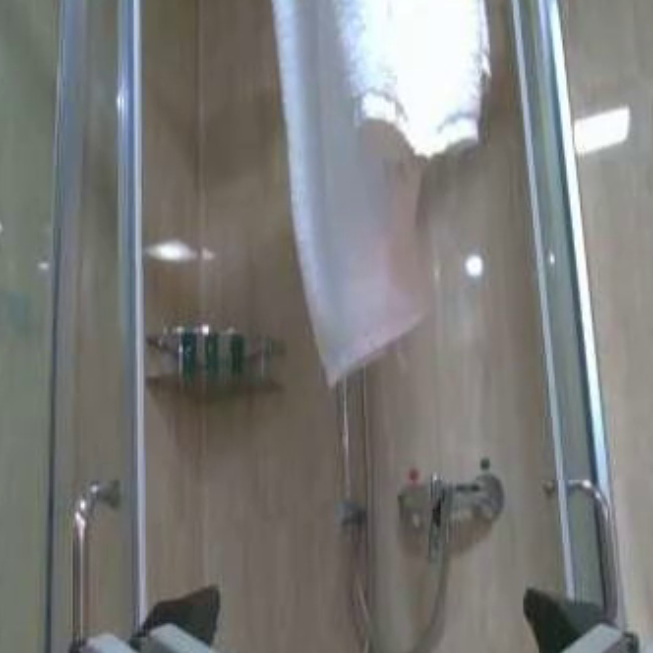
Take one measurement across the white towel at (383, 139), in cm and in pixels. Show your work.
Actual size ≈ 16.5 cm
Edge pixels: (288, 149), (476, 131)
Size in the image = √((476 − 288)² + (149 − 131)²) = 189 px
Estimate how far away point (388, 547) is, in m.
1.276
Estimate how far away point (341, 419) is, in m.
1.345
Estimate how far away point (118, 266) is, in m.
0.602
